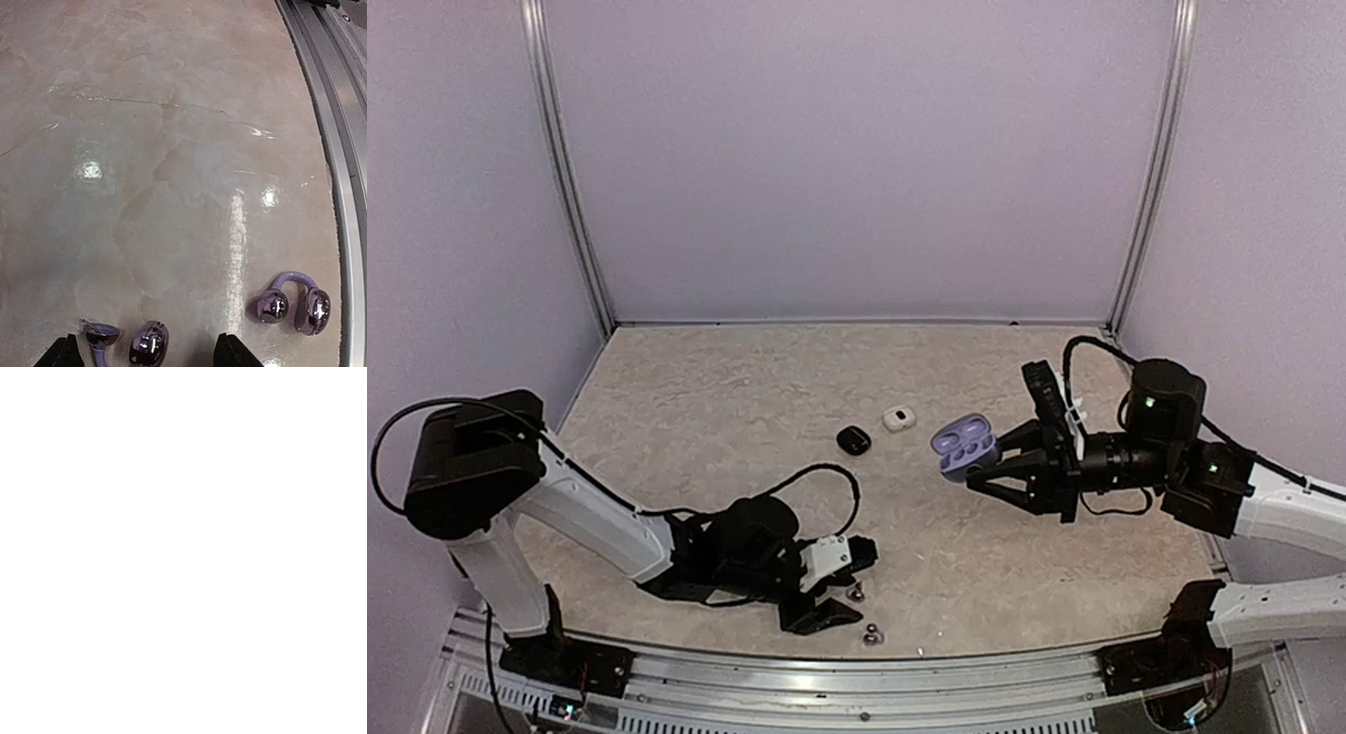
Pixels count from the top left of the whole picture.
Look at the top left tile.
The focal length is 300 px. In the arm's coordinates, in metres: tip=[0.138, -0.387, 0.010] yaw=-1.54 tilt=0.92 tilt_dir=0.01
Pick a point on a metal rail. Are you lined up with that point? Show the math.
Metal rail: at (361, 169)
Spot straight below the gripper: (146, 350)
Error right in the image ≈ 0.123 m
Error up in the image ≈ 0.079 m
Image right, in the arm's axes = (cos(yaw), sin(yaw)) = (cos(-1.54), sin(-1.54)) = (0.031, -1.000)
Image up, in the arm's axes = (-sin(yaw), cos(yaw)) = (1.000, 0.031)
Move = error right × image right + error up × image up = 0.123 × (0.031, -1.000) + 0.079 × (1.000, 0.031) = (0.083, -0.121) m
Target = tip + move = (0.138, -0.387) + (0.083, -0.121) = (0.221, -0.508) m
Length of the move = √(0.083² + (-0.121)²) = 0.147 m
Lined up (within 0.02 m)? 0.147 ≥ 0.02, so no
